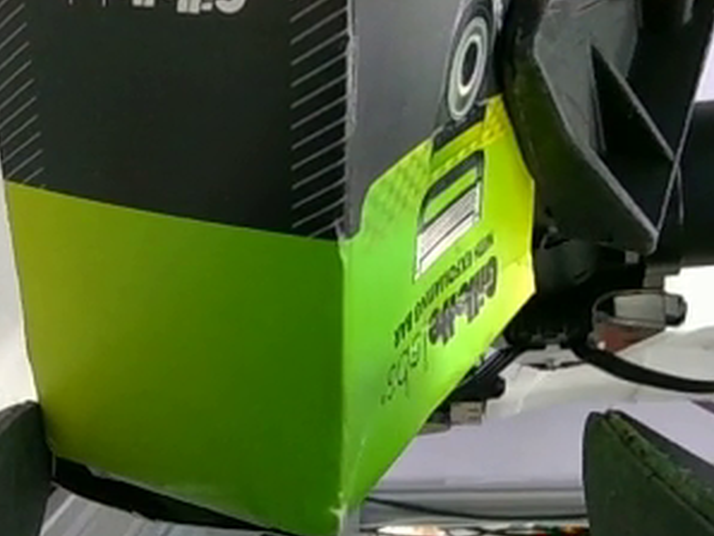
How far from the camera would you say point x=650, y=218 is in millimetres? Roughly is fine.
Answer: Approximately 217 millimetres
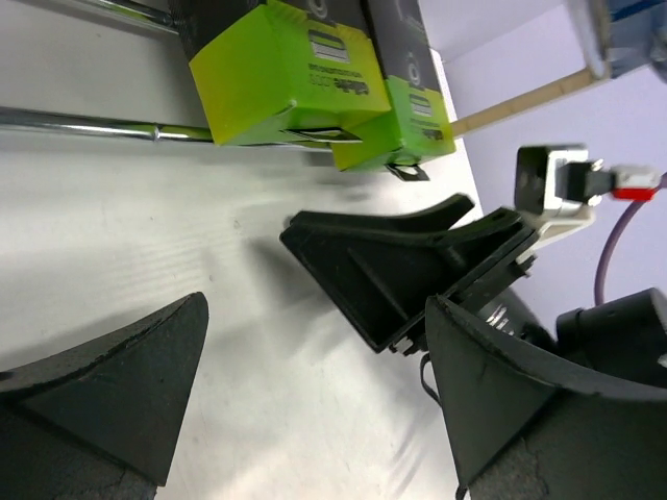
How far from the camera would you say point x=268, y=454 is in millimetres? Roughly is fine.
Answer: Approximately 229 millimetres
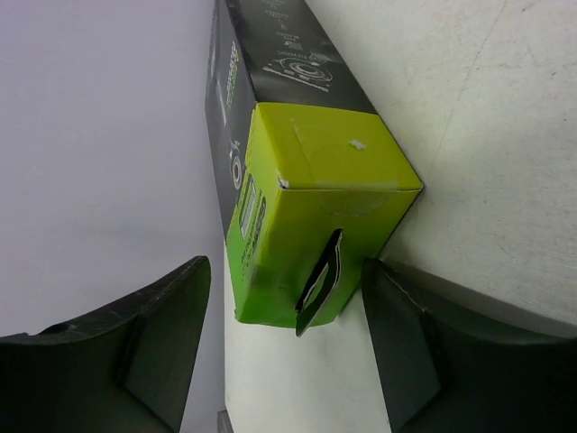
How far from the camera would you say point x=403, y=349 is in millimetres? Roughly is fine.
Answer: Approximately 96 millimetres
